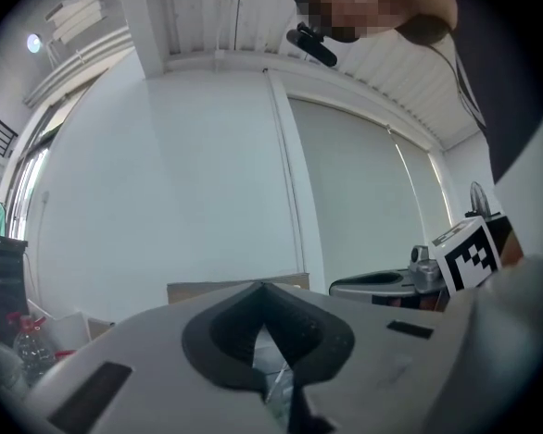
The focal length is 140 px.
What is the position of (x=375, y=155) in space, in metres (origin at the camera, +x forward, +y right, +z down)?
(1.286, 1.157, -0.670)

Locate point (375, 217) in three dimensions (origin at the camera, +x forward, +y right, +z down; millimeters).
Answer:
(1065, 901, 9)

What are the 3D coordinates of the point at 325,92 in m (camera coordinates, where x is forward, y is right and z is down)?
(1.214, 0.628, -1.404)

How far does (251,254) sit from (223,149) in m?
0.554

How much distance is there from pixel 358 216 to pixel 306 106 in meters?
1.201

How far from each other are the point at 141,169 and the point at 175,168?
0.204 metres

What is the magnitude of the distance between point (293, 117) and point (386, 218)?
1.176 metres

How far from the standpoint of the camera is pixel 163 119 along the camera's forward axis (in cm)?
63.2

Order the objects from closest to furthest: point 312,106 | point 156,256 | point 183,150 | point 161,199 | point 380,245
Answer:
point 156,256 → point 161,199 → point 183,150 → point 380,245 → point 312,106

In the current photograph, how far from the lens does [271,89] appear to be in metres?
0.905

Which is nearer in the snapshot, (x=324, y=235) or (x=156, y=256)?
(x=156, y=256)

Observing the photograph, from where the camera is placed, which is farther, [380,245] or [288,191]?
[380,245]

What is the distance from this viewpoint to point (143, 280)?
0.432m

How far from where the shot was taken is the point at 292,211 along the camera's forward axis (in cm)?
67.0

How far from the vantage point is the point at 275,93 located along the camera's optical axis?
87.6cm

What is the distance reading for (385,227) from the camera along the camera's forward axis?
1076 millimetres

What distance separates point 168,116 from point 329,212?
1.273 m

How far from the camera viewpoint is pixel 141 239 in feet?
1.549

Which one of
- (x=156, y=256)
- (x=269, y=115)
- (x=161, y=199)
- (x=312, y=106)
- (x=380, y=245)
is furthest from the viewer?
(x=312, y=106)

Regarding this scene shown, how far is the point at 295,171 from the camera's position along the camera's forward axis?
0.708 meters

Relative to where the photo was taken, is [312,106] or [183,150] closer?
[183,150]

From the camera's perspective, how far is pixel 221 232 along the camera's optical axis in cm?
57.4

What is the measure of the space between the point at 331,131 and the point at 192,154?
1.256m
